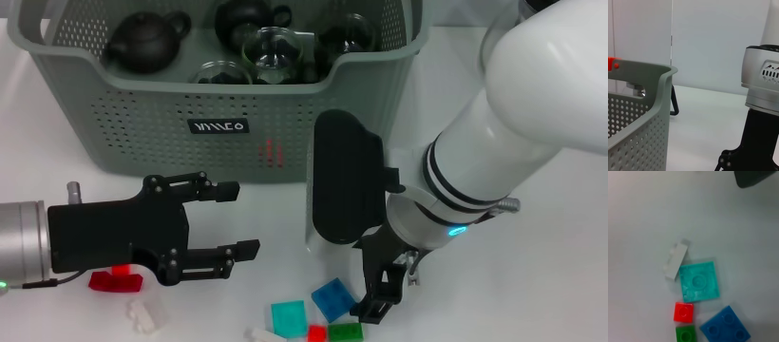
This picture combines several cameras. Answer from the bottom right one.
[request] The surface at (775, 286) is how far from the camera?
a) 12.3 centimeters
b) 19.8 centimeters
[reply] b
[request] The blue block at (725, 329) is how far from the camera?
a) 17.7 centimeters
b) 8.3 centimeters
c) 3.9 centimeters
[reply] a
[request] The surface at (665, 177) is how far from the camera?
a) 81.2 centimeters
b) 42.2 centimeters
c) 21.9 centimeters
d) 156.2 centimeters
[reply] c
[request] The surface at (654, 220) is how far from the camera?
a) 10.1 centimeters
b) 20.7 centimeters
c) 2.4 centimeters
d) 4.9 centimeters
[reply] b
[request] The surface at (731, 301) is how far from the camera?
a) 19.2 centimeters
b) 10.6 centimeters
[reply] a
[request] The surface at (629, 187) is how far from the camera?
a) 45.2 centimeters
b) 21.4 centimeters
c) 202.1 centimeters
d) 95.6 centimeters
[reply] b
